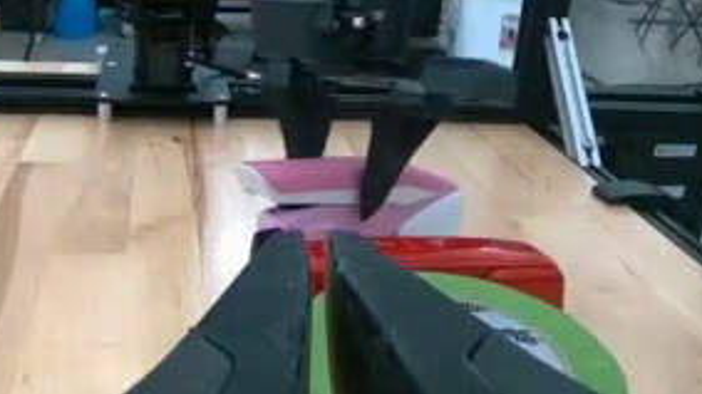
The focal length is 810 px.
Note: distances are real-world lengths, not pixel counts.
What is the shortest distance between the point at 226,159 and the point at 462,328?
587 mm

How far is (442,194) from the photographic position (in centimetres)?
51.6

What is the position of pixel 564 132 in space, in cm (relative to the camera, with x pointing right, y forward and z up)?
(19.0, 75.7, 6.0)

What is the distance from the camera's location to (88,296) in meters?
0.44

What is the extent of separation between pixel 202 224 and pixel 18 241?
0.12 meters

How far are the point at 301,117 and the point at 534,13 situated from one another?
38.6cm

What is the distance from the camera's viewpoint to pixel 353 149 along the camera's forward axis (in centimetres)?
70.8

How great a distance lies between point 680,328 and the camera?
19.31 inches

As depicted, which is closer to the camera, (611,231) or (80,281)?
(80,281)

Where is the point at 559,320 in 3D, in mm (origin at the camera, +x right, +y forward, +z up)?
(80, 334, -48)

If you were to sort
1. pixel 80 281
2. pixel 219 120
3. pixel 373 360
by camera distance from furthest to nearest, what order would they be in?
pixel 219 120, pixel 80 281, pixel 373 360

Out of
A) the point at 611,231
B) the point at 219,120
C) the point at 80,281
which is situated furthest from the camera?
the point at 219,120

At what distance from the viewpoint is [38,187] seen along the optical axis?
22.43 inches

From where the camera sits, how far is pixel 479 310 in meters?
0.34

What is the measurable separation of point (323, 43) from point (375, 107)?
0.174ft

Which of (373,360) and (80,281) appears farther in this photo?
(80,281)

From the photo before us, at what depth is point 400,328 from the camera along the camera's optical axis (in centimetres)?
7.9

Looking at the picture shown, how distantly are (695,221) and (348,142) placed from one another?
408 mm

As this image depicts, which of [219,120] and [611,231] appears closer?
[611,231]

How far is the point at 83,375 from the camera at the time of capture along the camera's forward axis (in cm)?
37.8

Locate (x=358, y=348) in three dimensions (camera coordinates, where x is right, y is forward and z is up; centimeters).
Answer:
(0.0, 8.8, -1.6)

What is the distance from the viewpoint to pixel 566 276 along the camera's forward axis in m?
0.54

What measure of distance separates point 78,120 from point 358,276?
0.67 m
